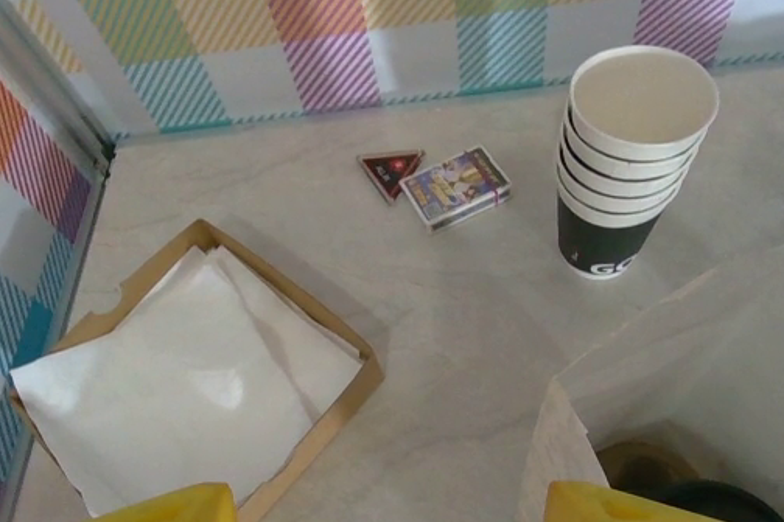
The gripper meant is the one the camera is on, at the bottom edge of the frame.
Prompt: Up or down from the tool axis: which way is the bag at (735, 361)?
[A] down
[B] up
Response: [A] down

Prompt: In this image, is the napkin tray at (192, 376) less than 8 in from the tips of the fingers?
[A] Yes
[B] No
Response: [B] No

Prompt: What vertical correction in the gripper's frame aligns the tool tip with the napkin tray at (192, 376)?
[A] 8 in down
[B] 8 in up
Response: [A] 8 in down

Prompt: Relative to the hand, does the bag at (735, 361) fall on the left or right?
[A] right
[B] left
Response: [A] right

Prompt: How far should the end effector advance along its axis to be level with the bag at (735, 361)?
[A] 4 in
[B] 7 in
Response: [B] 7 in

